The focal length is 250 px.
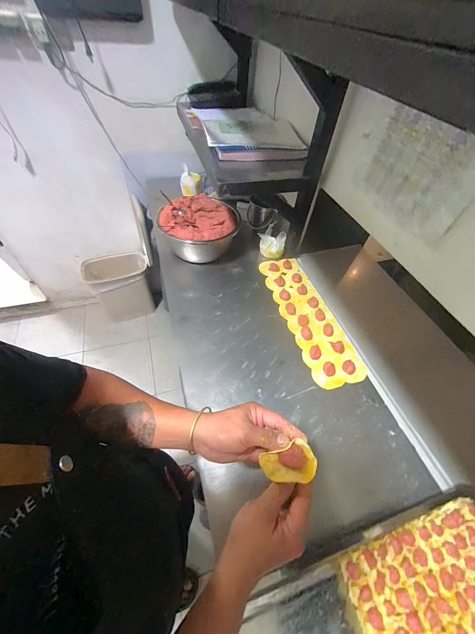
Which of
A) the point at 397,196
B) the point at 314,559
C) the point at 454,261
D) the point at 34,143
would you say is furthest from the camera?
the point at 34,143

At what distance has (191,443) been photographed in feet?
1.150

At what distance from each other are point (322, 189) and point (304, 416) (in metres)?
0.639

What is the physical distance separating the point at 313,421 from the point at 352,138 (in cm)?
68.9

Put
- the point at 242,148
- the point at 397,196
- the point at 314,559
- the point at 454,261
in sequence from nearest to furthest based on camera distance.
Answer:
the point at 314,559
the point at 454,261
the point at 397,196
the point at 242,148

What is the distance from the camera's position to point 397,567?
417mm

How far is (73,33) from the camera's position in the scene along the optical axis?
2.526 feet

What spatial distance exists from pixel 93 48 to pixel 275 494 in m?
1.258

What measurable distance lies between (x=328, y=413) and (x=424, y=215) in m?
0.473

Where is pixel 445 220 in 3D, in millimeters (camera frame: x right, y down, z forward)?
(386, -178, 455)

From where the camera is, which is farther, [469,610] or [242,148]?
[242,148]

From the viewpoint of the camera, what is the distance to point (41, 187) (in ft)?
4.007

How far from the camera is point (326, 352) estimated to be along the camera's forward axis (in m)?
0.691

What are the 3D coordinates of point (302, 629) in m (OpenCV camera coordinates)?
(0.105, 0.501, 0.394)

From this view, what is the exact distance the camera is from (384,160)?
552mm

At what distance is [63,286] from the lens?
1576 mm

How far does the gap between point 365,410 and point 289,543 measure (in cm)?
40.6

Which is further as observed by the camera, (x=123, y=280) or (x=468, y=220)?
(x=123, y=280)

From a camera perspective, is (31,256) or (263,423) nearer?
(263,423)

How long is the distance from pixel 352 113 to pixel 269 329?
0.558m

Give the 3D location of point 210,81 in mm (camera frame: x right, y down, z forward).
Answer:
(-105, -913, 951)

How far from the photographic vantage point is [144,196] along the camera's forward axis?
1.173 meters

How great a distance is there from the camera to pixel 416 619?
0.384 metres
